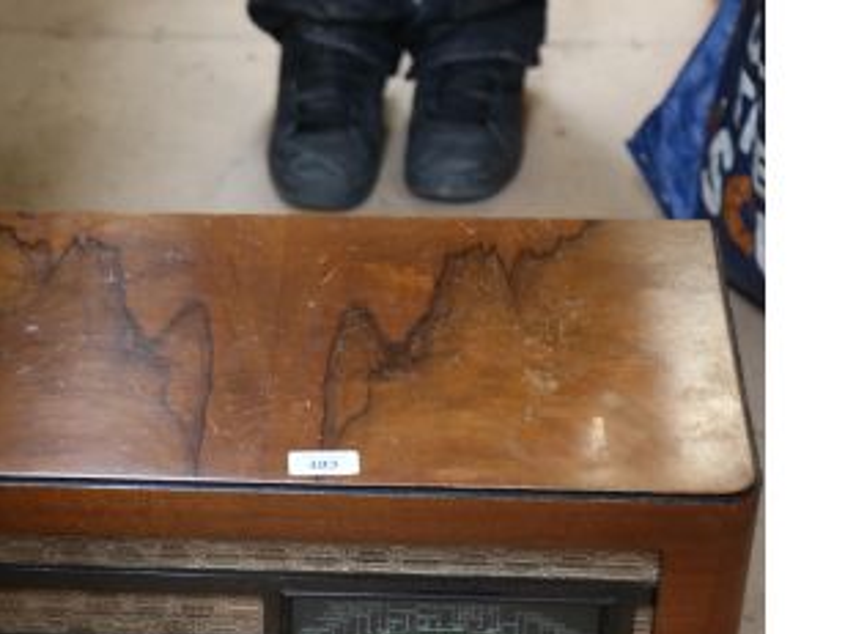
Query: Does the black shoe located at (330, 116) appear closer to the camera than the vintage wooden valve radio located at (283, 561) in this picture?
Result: no
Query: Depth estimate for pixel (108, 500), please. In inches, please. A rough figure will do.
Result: Close to 64 in.
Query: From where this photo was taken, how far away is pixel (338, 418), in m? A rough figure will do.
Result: 1.64 m.
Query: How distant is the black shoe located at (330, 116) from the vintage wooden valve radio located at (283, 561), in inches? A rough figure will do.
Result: Estimated: 35 in.
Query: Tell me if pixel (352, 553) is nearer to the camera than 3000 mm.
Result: yes
